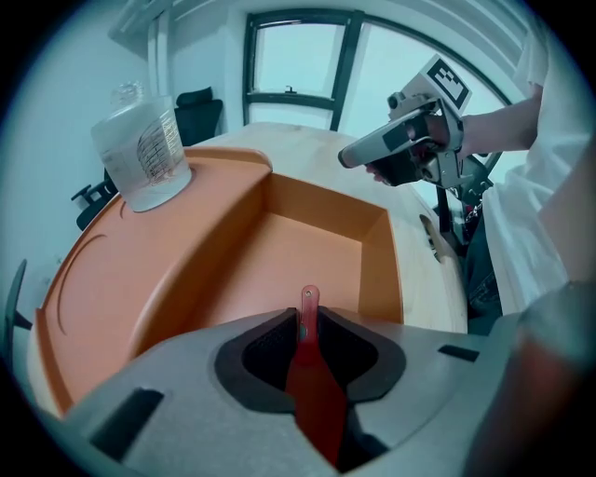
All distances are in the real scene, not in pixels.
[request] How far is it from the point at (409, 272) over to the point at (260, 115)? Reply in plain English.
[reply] About 68.1 inches apart.
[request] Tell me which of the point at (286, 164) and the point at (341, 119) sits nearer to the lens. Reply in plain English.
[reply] It looks like the point at (286, 164) is nearer.
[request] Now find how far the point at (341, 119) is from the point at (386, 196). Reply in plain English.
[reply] approx 49.0 inches
